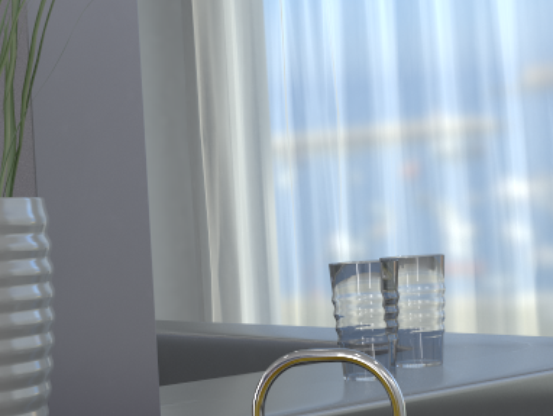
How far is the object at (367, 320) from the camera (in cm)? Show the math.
Endpoints: (356, 260), (367, 380)
True size ≈ 12.2 cm
Size in pixels = √((367 - 356)² + (380 - 260)²) = 121 px
Focal length ≈ 1280 px
Distance = focal length × true size / size in pixels = 1280 × 12.2 / 121 = 129.1 cm
